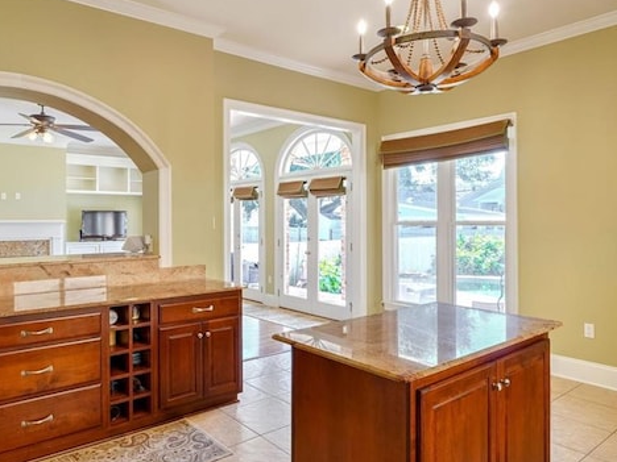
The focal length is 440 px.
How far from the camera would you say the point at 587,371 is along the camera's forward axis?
4.01m

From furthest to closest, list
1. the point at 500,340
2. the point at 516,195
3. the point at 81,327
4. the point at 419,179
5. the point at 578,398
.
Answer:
the point at 419,179 > the point at 516,195 > the point at 578,398 > the point at 81,327 > the point at 500,340

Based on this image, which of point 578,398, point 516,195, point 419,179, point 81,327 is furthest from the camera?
point 419,179

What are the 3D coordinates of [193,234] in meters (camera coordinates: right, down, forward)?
(-1.01, 0.03, 3.83)

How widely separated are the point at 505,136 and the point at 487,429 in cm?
328

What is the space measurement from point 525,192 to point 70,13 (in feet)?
13.8

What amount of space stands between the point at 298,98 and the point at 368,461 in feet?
13.0

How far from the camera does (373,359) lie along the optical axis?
66.9 inches

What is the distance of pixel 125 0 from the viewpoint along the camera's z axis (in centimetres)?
334

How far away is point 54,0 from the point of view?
310 cm

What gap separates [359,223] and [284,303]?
2278 mm

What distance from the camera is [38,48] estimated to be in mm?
3040

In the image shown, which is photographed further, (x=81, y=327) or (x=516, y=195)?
(x=516, y=195)

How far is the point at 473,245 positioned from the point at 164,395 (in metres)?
3.46

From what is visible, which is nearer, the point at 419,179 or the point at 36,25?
the point at 36,25

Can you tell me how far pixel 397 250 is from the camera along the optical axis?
5624 millimetres

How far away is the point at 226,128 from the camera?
4.23 metres

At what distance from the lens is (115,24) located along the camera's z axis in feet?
11.1

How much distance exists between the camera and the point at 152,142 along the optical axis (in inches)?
140

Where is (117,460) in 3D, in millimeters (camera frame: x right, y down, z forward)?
(-1148, 1378, 2630)

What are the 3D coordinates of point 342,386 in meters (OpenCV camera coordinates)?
(0.13, 0.63, 1.80)

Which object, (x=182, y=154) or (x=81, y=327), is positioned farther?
(x=182, y=154)

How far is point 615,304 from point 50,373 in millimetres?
4317
